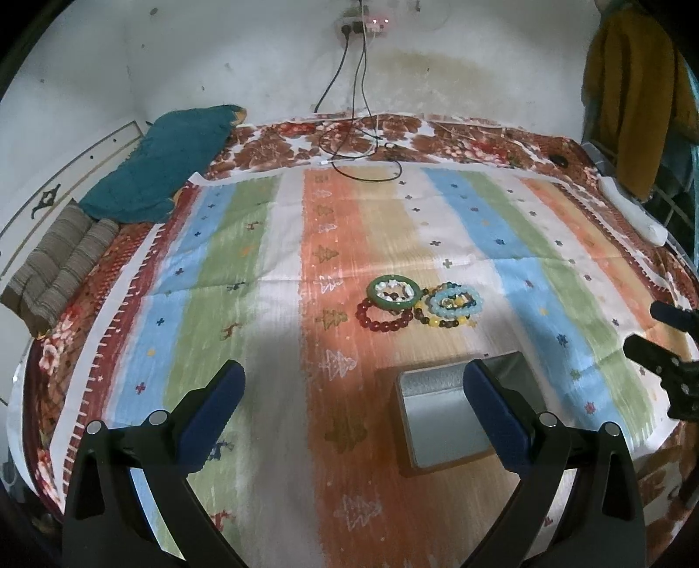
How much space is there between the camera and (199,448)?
6.4cm

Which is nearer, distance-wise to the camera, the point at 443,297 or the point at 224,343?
the point at 224,343

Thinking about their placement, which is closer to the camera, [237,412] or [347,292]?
[237,412]

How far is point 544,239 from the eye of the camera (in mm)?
480

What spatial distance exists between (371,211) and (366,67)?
26.90 inches

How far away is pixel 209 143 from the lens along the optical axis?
2.247 ft

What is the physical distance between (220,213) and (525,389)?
624 mm

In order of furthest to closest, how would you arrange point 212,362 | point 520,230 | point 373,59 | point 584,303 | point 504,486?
1. point 373,59
2. point 520,230
3. point 584,303
4. point 212,362
5. point 504,486

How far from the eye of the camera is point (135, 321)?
1.075 ft

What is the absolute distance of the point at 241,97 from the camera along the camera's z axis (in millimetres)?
765

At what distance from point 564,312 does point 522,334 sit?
0.12m

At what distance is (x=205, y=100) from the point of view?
2.427 ft

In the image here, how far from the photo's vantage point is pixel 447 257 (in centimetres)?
42.5

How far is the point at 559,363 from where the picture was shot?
0.28 metres

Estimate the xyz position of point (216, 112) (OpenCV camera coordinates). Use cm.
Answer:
(-50.8, -64.7, 73.9)

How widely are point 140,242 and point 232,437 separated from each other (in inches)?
20.21

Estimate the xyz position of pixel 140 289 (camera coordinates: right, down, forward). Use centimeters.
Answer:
(-39.4, 0.2, 37.9)
